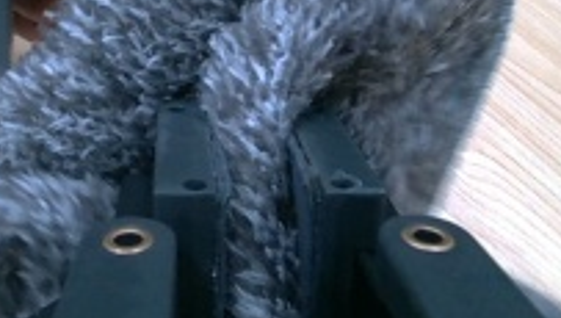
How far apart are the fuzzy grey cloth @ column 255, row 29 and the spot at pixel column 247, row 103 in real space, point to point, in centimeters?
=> 1.1 cm
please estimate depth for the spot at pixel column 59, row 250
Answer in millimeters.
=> 82 mm
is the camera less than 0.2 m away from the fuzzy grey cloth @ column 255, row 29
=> yes
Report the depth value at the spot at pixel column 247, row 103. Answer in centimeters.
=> 8.7 cm
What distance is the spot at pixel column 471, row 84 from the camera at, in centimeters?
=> 11.0 cm
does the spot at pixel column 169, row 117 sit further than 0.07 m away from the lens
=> yes
